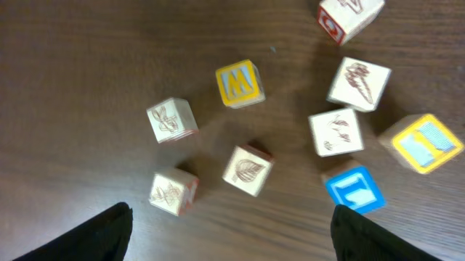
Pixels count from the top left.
I need to move sideways to line up with the leaf-print block at x=251, y=162, and the move is 1.6 cm right.
Only counting the approach direction, the leaf-print block at x=251, y=162 is forward of the fingertip plane by 8.8 cm.
